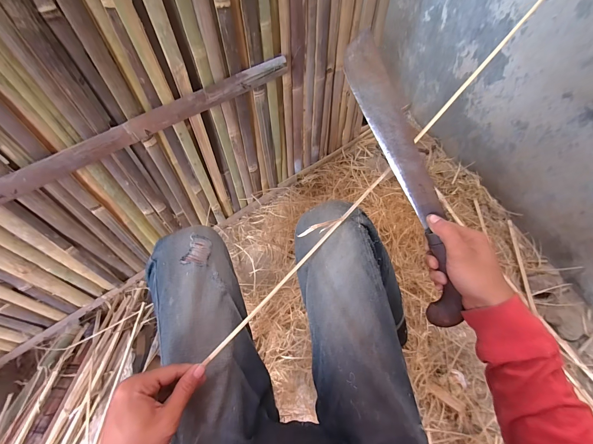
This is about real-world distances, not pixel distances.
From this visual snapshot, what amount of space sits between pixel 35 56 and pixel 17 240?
361mm

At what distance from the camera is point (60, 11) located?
39.5 cm

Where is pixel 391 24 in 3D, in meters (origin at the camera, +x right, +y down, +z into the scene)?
(0.454, -0.944, 1.319)

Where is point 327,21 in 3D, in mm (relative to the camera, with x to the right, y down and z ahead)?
(77, -499, 683)

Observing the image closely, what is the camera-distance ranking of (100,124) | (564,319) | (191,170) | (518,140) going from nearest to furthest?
(100,124)
(191,170)
(564,319)
(518,140)

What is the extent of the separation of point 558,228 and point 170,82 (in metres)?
1.188

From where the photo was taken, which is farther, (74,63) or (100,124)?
(100,124)

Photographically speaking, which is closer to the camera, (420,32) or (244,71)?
(244,71)

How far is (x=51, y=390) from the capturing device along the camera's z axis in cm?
70.9

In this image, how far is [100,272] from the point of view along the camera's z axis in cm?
72.9

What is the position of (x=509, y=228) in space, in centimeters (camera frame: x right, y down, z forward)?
(74.8, 2.2, 96.7)

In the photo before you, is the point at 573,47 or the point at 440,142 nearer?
the point at 573,47

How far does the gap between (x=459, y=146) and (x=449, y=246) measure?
39.48 inches

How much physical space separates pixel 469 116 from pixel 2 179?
1366 mm

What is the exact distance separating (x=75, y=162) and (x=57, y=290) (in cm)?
38.9

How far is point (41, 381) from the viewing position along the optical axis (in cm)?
71.1

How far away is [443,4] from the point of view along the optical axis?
1054mm

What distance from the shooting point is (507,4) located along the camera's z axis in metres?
0.852

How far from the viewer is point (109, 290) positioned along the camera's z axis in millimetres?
813

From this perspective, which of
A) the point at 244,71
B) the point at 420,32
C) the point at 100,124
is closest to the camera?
the point at 100,124

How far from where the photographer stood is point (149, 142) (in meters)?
0.596

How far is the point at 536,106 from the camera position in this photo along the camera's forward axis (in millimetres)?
858

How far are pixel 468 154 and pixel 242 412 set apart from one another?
1.194 meters
